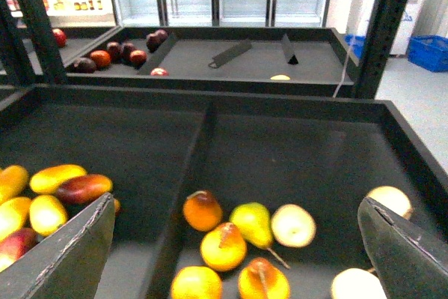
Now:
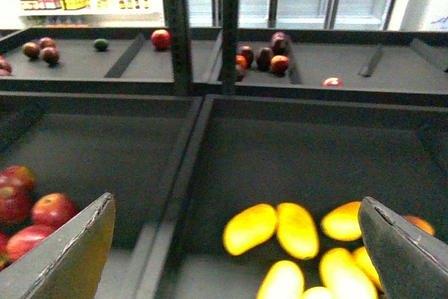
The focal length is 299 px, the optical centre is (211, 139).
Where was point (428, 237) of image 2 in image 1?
on the gripper
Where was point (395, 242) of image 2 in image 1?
on the gripper
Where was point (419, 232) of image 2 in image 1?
on the gripper
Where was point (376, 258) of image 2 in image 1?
on the gripper
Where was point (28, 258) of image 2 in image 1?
on the gripper
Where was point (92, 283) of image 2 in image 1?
on the gripper
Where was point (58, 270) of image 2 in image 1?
on the gripper
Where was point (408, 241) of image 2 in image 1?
on the gripper
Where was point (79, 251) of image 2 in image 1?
on the gripper
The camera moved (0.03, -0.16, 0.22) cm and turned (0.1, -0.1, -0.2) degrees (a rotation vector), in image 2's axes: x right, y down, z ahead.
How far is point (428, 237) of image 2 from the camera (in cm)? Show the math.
In image 1: it moves with the camera, so can't triangulate
Depth by eye: about 7.7 cm
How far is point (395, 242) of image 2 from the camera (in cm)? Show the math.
In image 1: it moves with the camera, so can't triangulate
Depth by eye: about 8.2 cm
